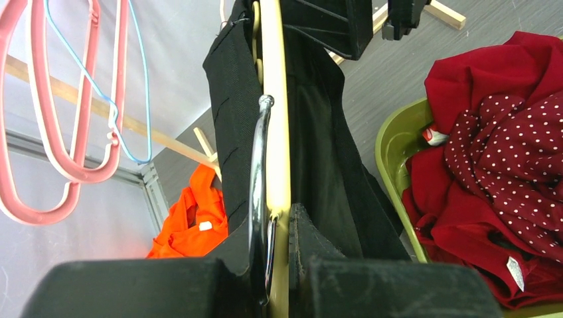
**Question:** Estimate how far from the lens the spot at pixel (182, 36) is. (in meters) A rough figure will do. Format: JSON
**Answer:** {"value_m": 0.63}

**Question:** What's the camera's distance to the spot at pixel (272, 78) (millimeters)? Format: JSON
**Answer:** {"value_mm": 141}

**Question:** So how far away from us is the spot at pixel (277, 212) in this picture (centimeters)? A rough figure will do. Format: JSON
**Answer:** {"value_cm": 12}

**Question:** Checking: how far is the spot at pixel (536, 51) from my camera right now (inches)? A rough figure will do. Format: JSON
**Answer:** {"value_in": 13}

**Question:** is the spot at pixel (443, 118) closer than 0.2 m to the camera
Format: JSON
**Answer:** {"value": false}

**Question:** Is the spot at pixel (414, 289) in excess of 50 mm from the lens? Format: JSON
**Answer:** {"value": false}

